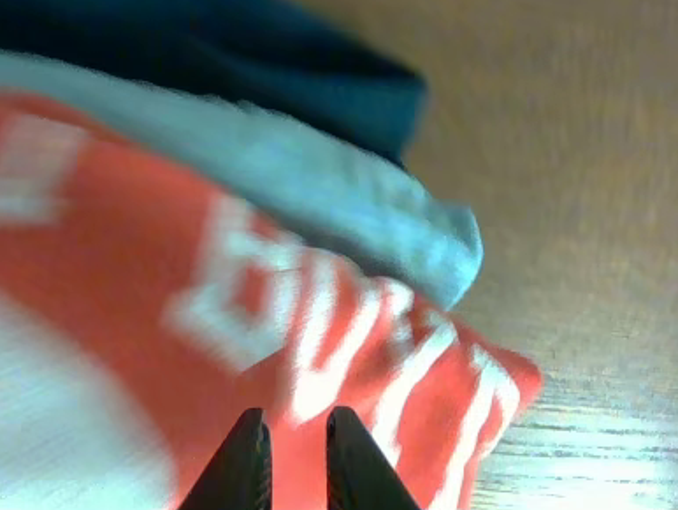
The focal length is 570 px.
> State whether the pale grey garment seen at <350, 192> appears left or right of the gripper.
Right
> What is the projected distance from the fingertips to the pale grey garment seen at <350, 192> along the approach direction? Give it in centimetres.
About 6.1 cm
